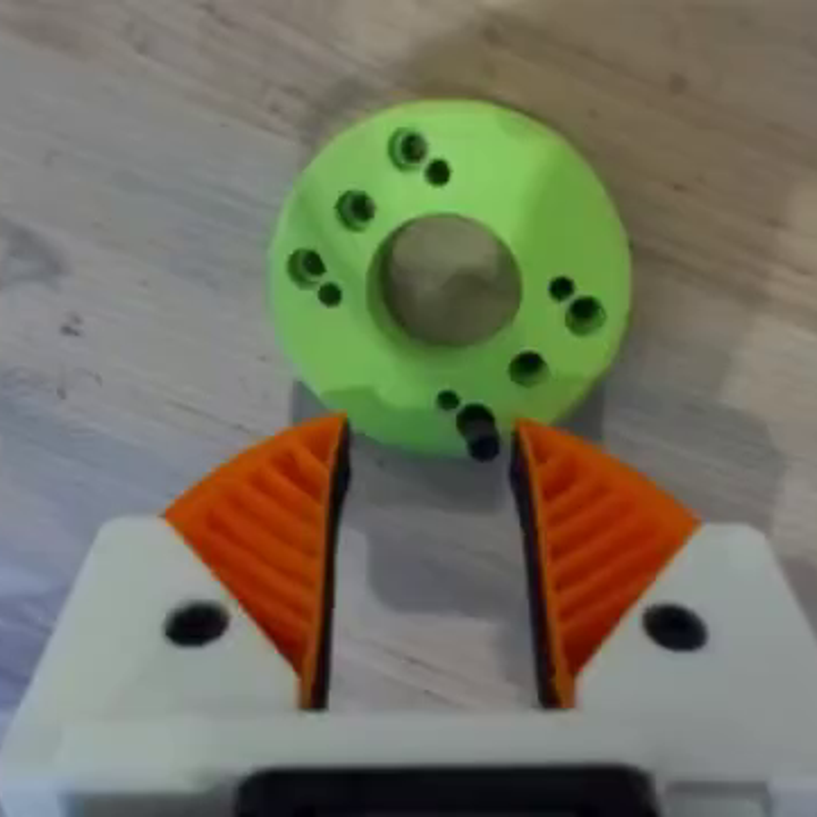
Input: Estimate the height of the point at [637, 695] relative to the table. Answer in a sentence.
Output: Measured up from the table, the point at [637, 695] is at 5 inches.
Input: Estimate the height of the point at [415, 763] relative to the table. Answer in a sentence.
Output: Relative to the table, the height of the point at [415, 763] is 6 inches.
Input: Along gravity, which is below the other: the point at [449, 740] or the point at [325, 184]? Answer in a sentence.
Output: Of the point at [449, 740] and the point at [325, 184], the point at [325, 184] is lower.
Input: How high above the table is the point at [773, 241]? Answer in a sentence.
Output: The point at [773, 241] is 0 inches above the table.
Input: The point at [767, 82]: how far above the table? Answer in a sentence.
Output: The point at [767, 82] is 0 inches above the table.
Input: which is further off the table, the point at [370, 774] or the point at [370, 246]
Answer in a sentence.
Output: Of the point at [370, 774] and the point at [370, 246], the point at [370, 774] is higher.
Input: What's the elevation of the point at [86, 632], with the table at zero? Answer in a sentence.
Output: Measured up from the table, the point at [86, 632] is at 5 inches.
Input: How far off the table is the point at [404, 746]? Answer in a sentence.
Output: The point at [404, 746] is 6 inches above the table.
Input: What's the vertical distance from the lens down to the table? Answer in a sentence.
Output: The camera is 9 inches above the table.
